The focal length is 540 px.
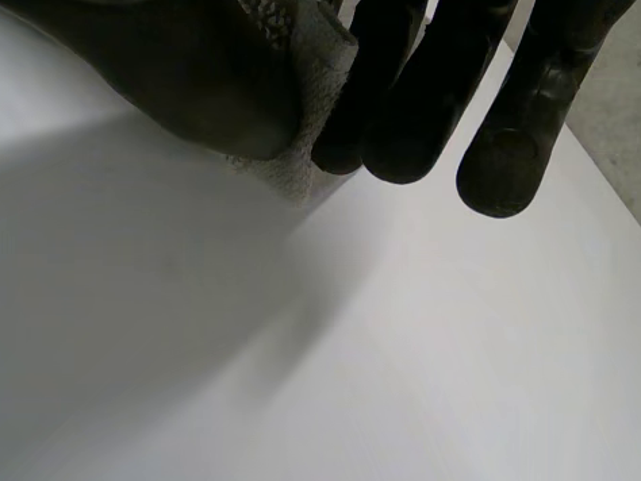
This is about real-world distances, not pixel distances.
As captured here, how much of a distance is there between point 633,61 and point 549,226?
318 mm

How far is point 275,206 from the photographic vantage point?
0.200 m

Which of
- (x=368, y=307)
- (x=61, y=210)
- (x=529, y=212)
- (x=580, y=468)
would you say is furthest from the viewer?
(x=529, y=212)

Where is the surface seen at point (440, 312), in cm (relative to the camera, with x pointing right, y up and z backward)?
(5.3, -3.2, -23.8)

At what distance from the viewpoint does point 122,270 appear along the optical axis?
0.479 ft

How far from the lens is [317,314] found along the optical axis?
18.6cm

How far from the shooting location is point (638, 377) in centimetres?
38.2

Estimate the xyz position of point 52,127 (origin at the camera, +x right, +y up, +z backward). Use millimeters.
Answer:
(-77, 32, -151)

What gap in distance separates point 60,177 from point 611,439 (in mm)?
312

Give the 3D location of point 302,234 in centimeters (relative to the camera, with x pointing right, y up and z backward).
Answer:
(-0.7, 0.2, -20.2)

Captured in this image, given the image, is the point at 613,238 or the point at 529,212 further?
the point at 613,238

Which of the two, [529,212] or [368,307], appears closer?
[368,307]

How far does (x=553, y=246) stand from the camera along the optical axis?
0.381m

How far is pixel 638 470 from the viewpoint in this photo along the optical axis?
31.0 centimetres

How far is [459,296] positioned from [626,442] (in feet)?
0.520

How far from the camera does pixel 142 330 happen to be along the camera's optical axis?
0.141m

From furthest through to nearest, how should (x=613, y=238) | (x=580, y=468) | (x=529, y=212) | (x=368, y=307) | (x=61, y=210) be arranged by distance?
1. (x=613, y=238)
2. (x=529, y=212)
3. (x=580, y=468)
4. (x=368, y=307)
5. (x=61, y=210)

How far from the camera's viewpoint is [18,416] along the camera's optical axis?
114mm

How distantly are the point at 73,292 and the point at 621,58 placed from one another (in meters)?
0.642

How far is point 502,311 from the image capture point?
10.96 inches

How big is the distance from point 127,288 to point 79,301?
1.3 cm

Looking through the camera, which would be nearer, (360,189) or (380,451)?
(380,451)

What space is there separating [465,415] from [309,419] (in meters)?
0.082
